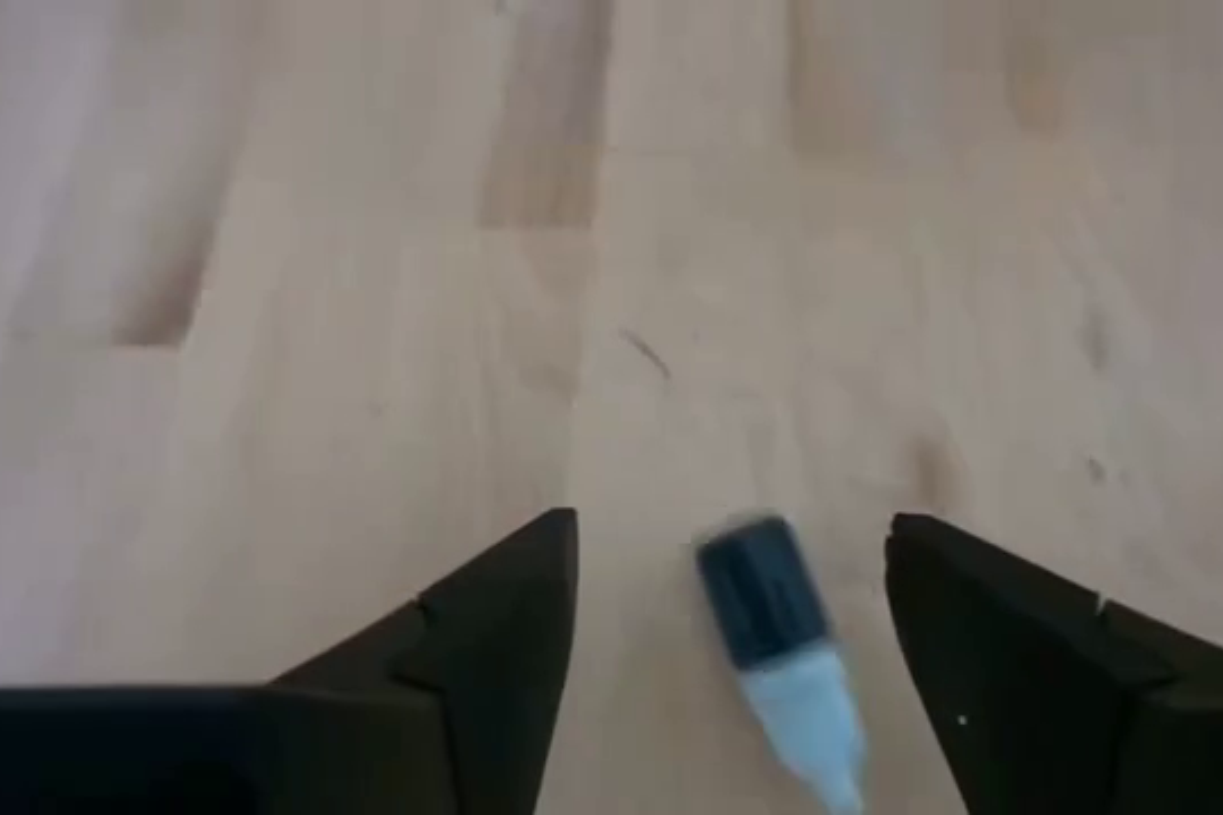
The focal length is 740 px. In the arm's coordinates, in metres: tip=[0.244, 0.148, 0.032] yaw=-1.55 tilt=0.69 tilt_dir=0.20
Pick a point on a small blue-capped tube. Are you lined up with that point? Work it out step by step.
Small blue-capped tube: pixel (773, 657)
Going straight down, the gripper lands at: (737, 556)
Error right in the image: about 0.006 m
Error up in the image: about -0.018 m
Image right, in the arm's axes = (cos(yaw), sin(yaw)) = (cos(-1.55), sin(-1.55)) = (0.021, -1.000)
Image up, in the arm's axes = (-sin(yaw), cos(yaw)) = (1.000, 0.021)
Move = error right * image right + error up * image up = 0.006 * (0.021, -1.000) + (-0.018) * (1.000, 0.021) = (-0.018, -0.006) m
Goal = tip + move = (0.244, 0.148) + (-0.018, -0.006) = (0.226, 0.142) m
Length of the move = sqrt((-0.018)^2 + (-0.006)^2) = 0.019 m
Lined up (within 0.02 m)? 0.019 < 0.02, so yes
